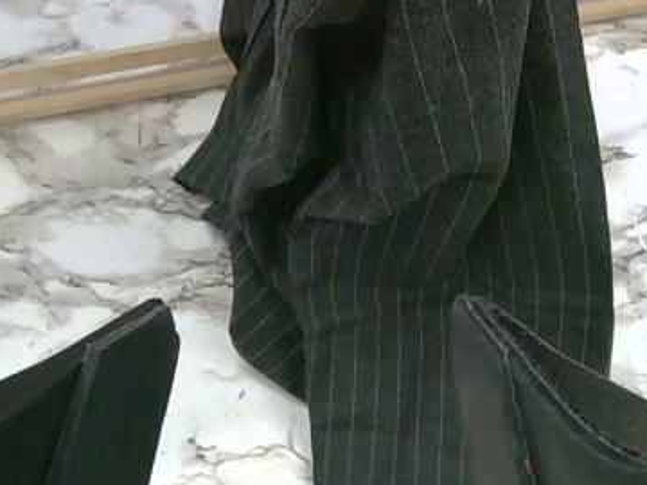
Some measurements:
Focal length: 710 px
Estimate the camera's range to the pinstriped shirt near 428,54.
I'd estimate 18.8cm.
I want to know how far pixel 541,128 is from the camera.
25.7cm.
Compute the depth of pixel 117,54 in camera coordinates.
It's roughly 47.9cm from the lens.
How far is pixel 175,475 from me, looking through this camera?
Roughly 37.1cm from the viewpoint.
